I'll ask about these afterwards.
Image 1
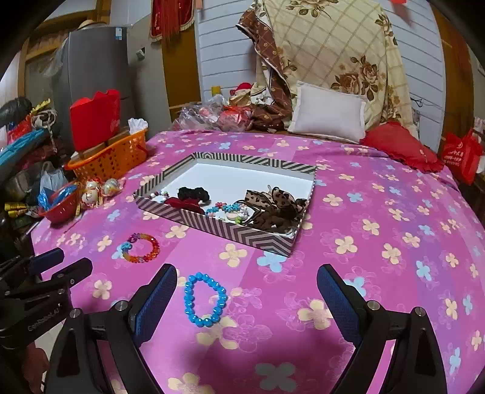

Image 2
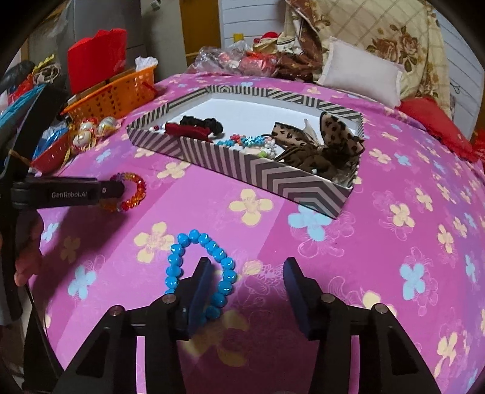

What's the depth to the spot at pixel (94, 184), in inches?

4.5

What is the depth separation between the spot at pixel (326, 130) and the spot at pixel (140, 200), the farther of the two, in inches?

1.5

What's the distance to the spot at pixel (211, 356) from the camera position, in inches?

3.5

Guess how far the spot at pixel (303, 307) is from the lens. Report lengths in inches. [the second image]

2.9

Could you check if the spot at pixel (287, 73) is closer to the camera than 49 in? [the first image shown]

Yes.

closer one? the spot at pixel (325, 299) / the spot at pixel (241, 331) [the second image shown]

spot at pixel (325, 299)

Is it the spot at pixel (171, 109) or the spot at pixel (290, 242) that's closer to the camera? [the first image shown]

spot at pixel (290, 242)

